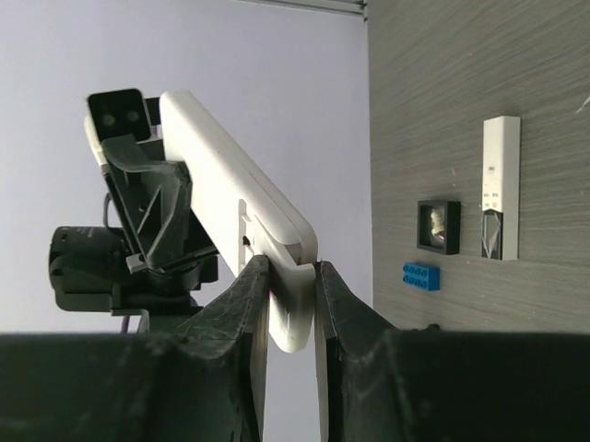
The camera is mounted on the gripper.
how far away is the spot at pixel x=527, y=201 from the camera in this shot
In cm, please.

40.6cm

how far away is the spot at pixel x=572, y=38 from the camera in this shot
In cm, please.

35.6cm

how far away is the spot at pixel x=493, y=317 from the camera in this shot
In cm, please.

45.3cm

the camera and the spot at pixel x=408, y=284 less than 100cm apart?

yes

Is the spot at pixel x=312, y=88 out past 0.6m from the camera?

yes

